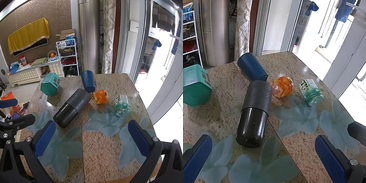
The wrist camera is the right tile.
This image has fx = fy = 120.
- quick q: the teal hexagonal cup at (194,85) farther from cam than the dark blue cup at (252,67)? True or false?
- false
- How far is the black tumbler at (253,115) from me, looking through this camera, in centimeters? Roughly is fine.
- Estimated at 29 cm.
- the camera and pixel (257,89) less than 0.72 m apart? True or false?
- true
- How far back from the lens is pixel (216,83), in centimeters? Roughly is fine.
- Roughly 42 cm from the viewpoint.
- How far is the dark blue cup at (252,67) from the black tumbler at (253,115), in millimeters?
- Roughly 202 mm in a straight line.
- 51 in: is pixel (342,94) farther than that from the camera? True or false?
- false
